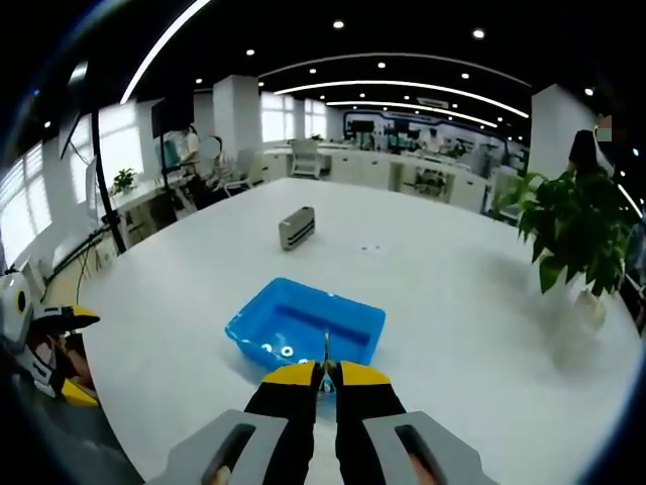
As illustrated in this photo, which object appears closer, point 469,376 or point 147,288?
point 469,376

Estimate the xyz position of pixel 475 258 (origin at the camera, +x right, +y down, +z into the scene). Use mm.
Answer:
(393, -1, 460)

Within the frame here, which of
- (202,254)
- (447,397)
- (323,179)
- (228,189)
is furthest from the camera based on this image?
(323,179)

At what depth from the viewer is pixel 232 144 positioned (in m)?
3.291

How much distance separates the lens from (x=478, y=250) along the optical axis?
1.626 feet

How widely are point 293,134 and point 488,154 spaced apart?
4975 millimetres

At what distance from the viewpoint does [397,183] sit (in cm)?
280.0

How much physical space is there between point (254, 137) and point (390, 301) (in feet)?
15.117

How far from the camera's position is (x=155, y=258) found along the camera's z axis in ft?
1.475

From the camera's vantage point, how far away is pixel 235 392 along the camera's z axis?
0.205 metres

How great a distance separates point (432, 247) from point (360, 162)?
7.431 ft

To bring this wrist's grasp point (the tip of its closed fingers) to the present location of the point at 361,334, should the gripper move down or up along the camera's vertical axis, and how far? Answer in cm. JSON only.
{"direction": "down", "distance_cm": 4.4}

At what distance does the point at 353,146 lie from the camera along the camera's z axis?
4961 mm

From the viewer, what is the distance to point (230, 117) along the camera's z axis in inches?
117.08

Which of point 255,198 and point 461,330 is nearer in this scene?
point 461,330

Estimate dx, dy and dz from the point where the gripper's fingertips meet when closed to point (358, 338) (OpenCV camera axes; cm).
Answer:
(4.2, 5.0, 15.4)

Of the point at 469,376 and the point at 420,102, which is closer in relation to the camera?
the point at 469,376

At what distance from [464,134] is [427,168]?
3345 millimetres

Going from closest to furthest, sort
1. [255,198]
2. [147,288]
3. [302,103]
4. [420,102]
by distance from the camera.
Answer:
1. [147,288]
2. [255,198]
3. [420,102]
4. [302,103]

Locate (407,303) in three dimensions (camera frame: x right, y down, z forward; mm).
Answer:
(139, 77, 340)

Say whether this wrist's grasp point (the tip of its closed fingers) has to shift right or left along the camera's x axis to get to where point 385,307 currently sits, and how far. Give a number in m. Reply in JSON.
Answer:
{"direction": "right", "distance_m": 0.093}

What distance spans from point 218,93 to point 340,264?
430.7cm

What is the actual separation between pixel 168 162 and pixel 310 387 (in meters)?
1.935

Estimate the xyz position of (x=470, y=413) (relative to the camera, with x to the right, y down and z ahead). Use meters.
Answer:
(0.180, 0.193, 0.165)

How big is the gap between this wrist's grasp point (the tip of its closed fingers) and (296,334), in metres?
0.173

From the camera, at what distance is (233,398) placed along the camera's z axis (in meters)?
0.198

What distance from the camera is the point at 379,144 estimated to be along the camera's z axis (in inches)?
187.28
